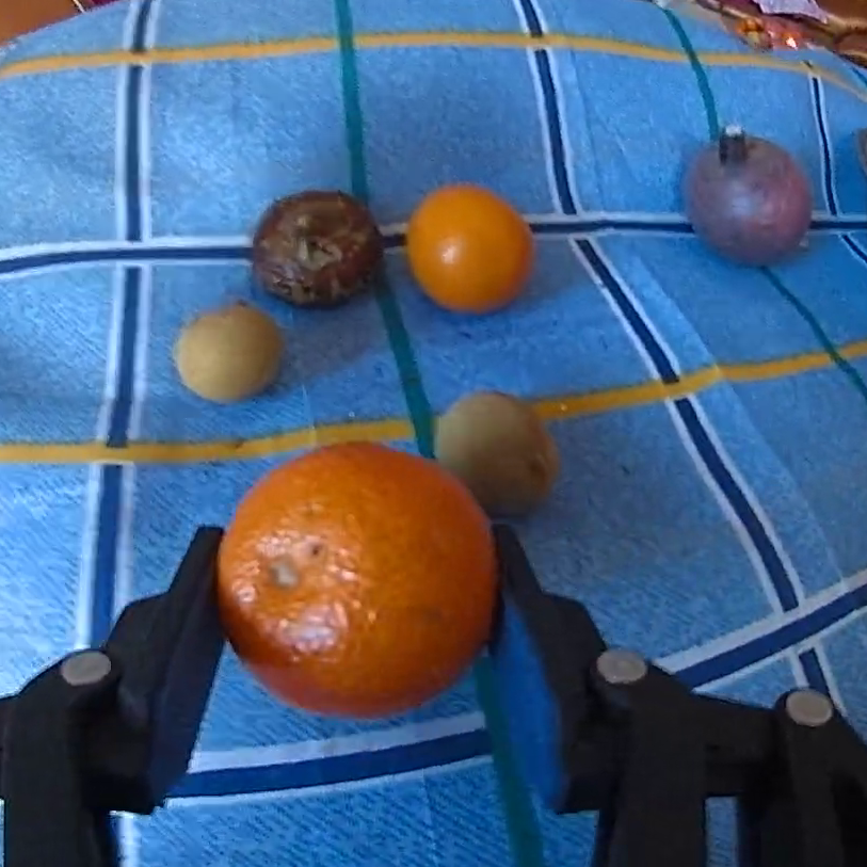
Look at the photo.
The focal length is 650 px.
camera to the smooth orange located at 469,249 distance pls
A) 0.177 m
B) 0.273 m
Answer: A
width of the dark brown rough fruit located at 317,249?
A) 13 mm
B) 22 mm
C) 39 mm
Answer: C
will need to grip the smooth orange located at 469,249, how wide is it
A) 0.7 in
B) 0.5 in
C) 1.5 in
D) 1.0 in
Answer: C
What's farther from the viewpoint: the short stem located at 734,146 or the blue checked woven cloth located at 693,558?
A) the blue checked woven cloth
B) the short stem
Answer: B
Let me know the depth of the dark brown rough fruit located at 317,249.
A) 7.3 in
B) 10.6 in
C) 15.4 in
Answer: A
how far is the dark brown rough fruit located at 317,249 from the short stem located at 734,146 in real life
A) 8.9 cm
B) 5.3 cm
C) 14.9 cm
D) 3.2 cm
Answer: C
